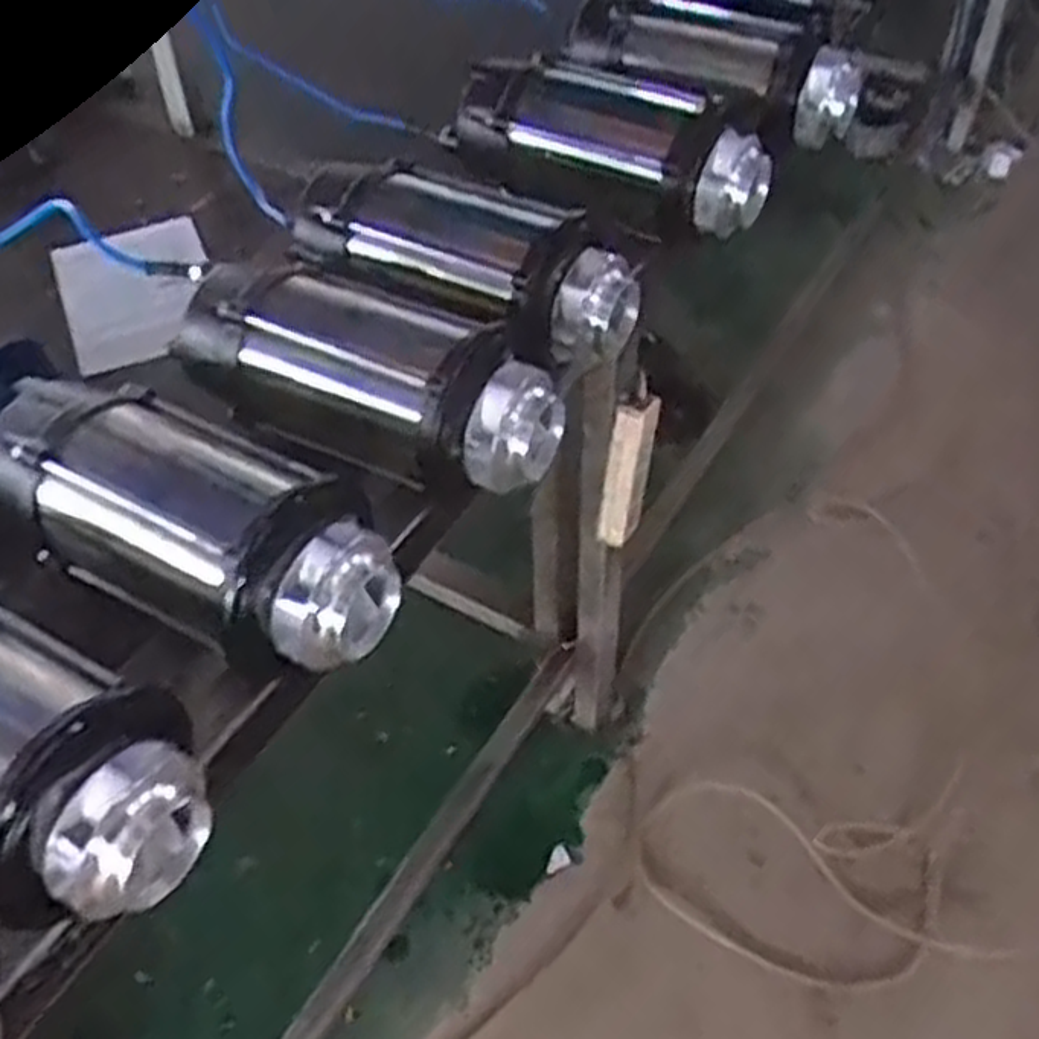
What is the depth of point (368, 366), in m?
0.805
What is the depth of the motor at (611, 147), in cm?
109.1
